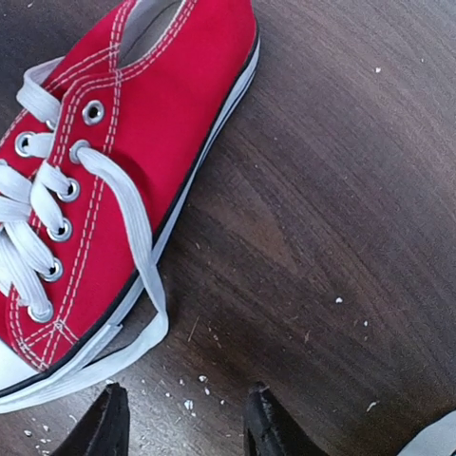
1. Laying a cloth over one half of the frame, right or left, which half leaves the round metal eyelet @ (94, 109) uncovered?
right
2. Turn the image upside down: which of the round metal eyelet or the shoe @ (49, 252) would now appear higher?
the shoe
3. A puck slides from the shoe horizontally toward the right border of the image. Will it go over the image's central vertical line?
yes
